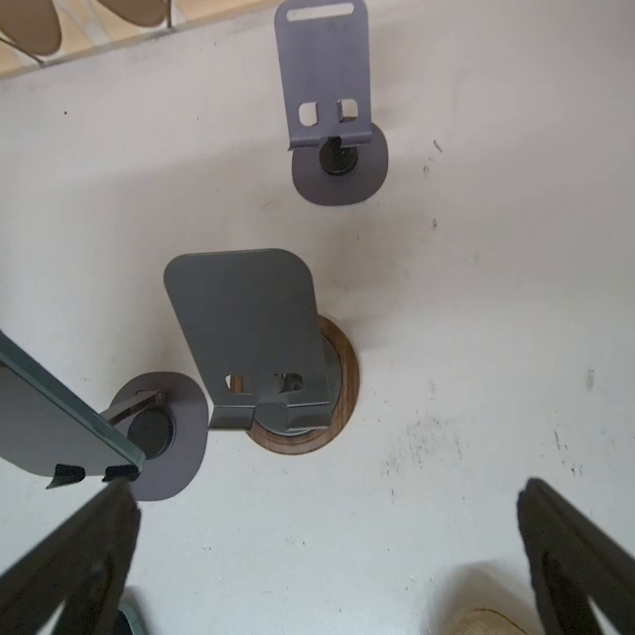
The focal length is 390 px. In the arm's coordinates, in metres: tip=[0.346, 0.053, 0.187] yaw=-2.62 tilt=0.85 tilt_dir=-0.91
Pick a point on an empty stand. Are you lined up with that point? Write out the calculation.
Empty stand: pixel (245, 328)
Spot straight below the gripper: (362, 472)
Gap right in the picture ≈ -0.047 m
Gap up in the picture ≈ 0.062 m
Picture right, in the arm's axes = (cos(yaw), sin(yaw)) = (cos(-2.62), sin(-2.62)) = (-0.867, -0.498)
Picture up, in the arm's axes = (-sin(yaw), cos(yaw)) = (0.498, -0.867)
Move = gap right × picture right + gap up × picture up = -0.047 × (-0.867, -0.498) + 0.062 × (0.498, -0.867) = (0.072, -0.030) m
Target = tip + move = (0.346, 0.053) + (0.072, -0.030) = (0.418, 0.023) m
Distance to move = √(0.072² + (-0.030)²) = 0.078 m
Lined up (within 0.02 m)? 0.078 ≥ 0.02, so no
